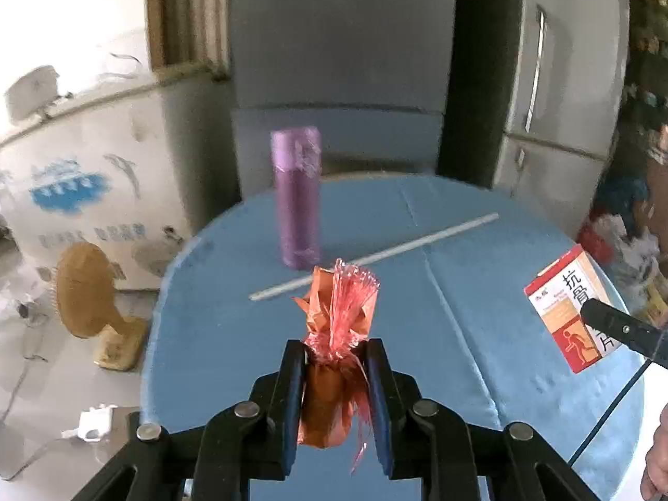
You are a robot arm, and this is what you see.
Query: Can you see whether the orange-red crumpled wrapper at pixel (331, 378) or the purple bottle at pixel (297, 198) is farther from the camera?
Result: the purple bottle
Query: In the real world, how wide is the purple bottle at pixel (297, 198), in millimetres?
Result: roughly 60 mm
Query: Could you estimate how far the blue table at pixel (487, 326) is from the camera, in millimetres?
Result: roughly 421 mm
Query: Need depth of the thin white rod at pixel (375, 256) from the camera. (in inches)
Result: roughly 21.1 in
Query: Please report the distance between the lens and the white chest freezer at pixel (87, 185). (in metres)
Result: roughly 0.875 m
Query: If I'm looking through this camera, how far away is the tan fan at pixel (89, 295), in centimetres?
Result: roughly 85.5 cm
